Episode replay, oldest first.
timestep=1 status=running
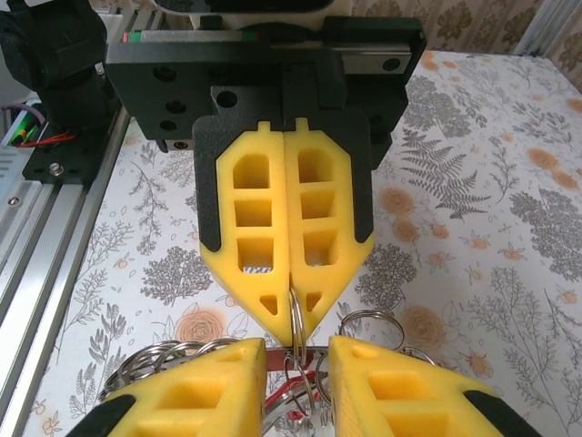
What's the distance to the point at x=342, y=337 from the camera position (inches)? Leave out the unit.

3.5

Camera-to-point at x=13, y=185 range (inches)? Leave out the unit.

14.6

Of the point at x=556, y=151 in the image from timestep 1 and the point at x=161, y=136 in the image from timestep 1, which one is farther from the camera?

point at x=556, y=151 in the image from timestep 1

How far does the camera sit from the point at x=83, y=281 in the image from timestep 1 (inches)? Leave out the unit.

12.4

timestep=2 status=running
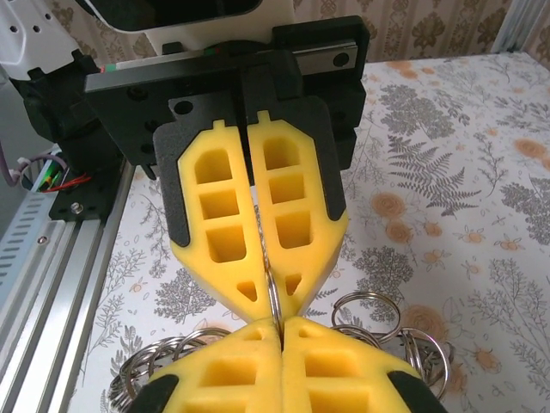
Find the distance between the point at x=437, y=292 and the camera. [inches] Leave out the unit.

12.8

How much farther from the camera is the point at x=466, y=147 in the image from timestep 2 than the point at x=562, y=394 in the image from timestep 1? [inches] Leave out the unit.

6.8

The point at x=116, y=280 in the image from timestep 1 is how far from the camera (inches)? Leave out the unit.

12.5

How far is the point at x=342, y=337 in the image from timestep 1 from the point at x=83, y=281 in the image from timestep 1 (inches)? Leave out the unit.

11.9

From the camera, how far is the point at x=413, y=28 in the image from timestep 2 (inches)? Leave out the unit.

26.8

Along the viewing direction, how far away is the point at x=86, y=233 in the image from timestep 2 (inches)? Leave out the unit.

15.4

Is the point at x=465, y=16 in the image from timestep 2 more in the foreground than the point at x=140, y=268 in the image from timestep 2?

No.

